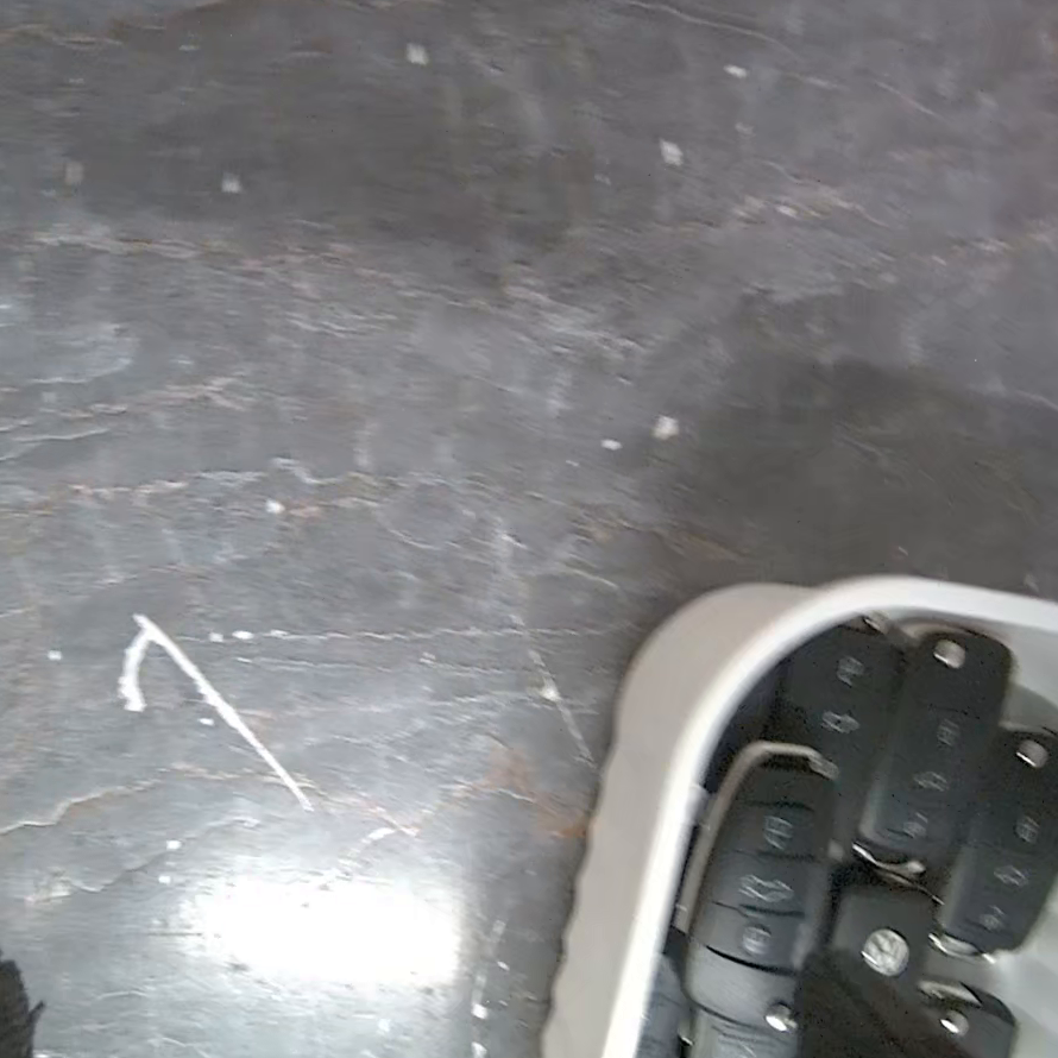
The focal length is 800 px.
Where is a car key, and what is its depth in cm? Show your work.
Position in the image: (1020, 825)
Edges: (977, 951), (1052, 732)
Size in the image = √((1052 − 977)² + (951 − 732)²) = 231 px
True size ≈ 6.4 cm
Depth = focal length × true size / size in the image = 800 × 6.4 / 231 = 22.2 cm
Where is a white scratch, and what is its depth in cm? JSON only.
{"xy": [148, 633], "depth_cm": 21.9}
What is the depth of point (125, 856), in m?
0.226
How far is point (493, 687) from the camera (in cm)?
23.0
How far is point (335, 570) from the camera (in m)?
0.222
